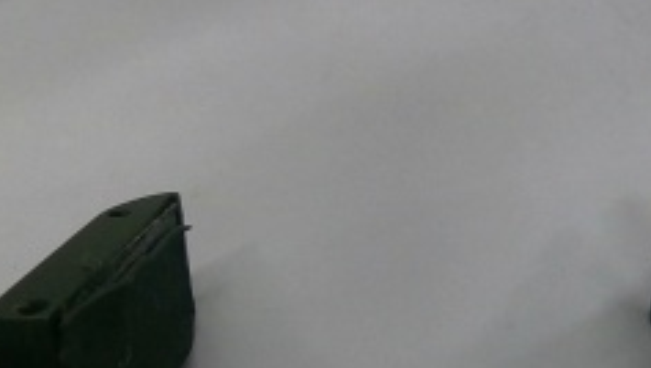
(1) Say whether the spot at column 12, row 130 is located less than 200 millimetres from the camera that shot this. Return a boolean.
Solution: true
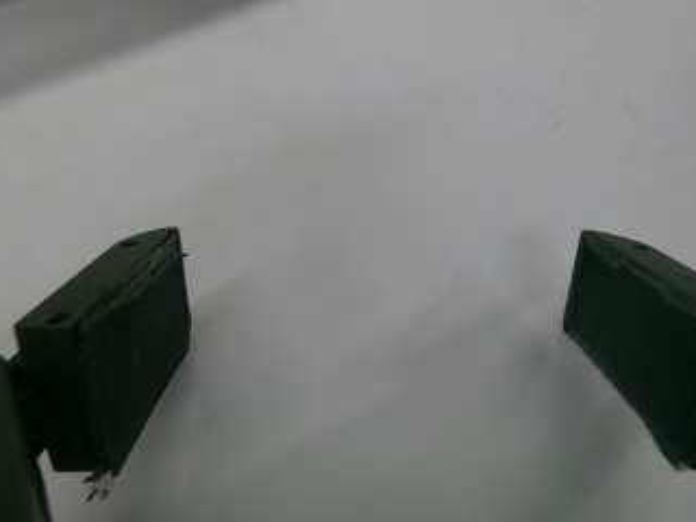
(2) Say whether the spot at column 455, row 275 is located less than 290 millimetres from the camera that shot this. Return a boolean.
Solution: true
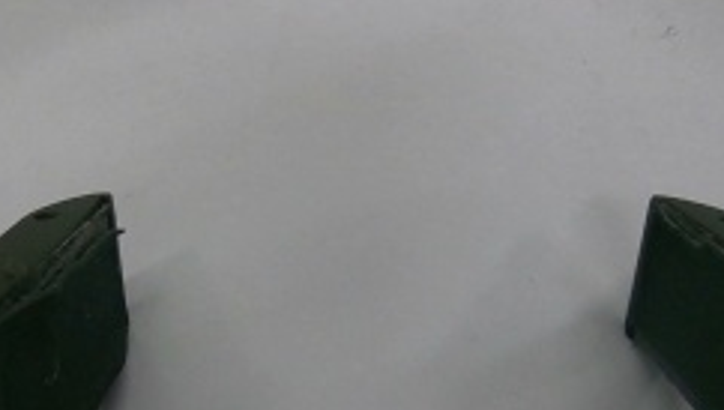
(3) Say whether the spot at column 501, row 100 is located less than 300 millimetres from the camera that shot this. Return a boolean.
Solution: true
